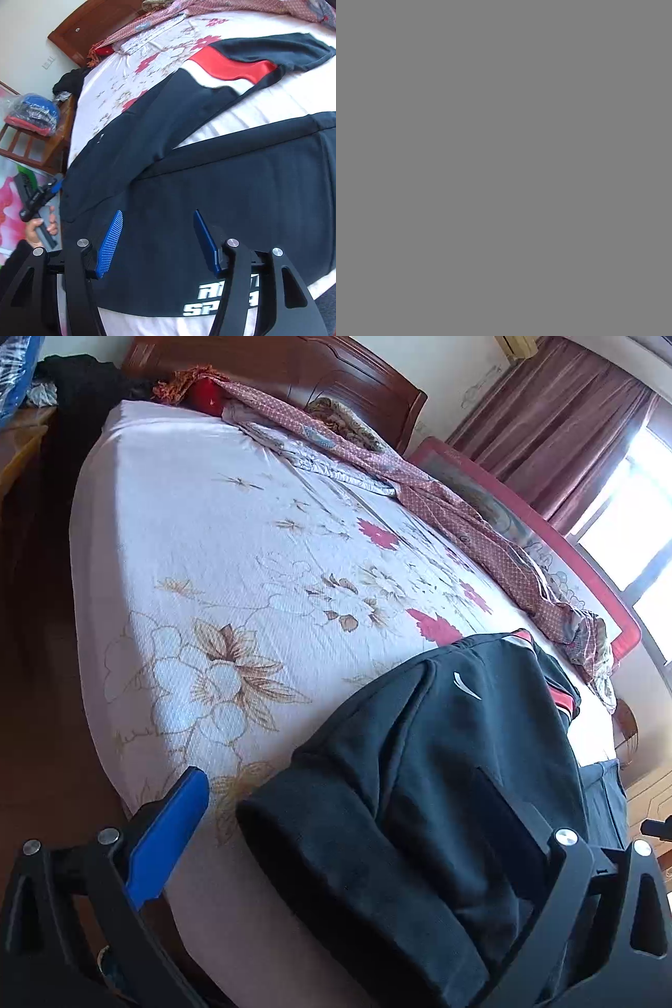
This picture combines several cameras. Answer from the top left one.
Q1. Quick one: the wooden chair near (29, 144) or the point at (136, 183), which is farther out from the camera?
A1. My answer is the wooden chair near (29, 144).

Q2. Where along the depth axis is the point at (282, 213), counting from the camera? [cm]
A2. The camera is 13.9 cm from the point at (282, 213).

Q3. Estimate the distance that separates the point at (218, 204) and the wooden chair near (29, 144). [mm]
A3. Best guess: 1276 mm.

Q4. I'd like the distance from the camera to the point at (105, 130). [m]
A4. Around 0.350 m.

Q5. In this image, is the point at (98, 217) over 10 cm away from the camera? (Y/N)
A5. Y

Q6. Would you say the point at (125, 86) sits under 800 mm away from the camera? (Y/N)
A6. Y

